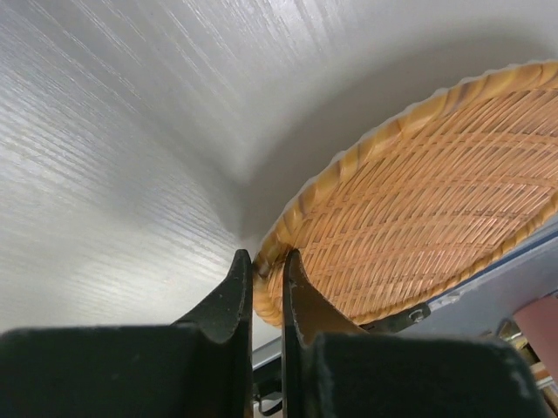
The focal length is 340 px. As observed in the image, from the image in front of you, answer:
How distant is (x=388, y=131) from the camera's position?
0.108m

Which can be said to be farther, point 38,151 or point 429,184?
point 429,184

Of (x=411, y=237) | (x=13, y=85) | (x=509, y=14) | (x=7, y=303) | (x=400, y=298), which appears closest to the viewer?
(x=13, y=85)

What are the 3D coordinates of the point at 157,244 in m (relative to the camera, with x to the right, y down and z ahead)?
(-0.048, 0.013, 0.136)

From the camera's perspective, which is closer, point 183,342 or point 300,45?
point 183,342

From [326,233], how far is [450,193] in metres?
0.064

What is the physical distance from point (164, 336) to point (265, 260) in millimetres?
97

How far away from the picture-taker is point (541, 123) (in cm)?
13.4

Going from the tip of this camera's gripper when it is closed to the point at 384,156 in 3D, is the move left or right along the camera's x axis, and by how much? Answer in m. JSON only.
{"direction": "right", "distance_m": 0.042}

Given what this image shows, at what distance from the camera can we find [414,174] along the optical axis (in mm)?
141

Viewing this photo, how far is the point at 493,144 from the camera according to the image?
139 mm

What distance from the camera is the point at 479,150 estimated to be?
0.460ft

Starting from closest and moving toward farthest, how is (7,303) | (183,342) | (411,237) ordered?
(183,342)
(7,303)
(411,237)

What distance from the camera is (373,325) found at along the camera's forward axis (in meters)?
0.283

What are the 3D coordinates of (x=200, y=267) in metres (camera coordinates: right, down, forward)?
(-0.036, 0.026, 0.156)

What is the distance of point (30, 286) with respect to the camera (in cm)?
12.9

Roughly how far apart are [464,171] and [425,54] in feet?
0.201

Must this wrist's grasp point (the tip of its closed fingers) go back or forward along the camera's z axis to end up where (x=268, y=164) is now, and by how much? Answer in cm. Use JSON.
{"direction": "back", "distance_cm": 2.5}

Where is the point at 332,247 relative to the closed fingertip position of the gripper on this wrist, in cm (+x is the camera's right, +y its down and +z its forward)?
(2.9, -0.4, 0.9)

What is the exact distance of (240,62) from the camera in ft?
0.304

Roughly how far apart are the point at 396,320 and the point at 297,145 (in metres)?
0.234

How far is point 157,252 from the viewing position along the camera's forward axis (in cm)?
13.9

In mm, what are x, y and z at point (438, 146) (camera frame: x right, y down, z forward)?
(62, -25, 132)

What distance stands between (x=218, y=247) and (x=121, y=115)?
0.239 feet

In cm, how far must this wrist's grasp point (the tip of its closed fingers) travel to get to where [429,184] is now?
7.7

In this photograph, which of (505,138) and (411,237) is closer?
(505,138)

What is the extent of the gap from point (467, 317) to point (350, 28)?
1.350ft
